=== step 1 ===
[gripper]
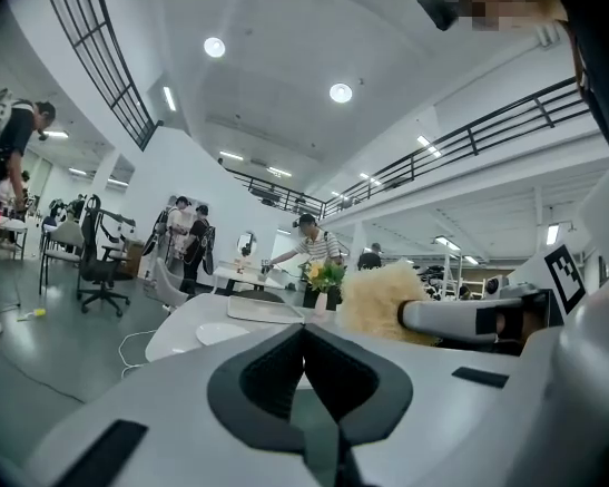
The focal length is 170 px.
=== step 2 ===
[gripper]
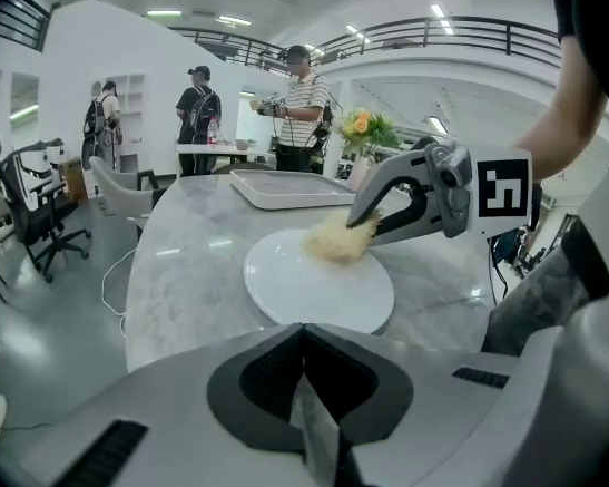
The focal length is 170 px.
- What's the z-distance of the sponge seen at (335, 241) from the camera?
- I'd estimate 0.2 m.
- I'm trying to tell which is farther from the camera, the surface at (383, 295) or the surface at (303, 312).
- Looks like the surface at (383, 295).
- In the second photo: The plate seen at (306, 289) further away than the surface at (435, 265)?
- No.
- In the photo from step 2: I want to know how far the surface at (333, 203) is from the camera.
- It's 0.4 m away.
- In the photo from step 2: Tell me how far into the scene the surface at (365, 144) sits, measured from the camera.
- I'd estimate 0.5 m.
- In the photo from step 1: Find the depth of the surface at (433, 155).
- It's roughly 2.5 m from the lens.
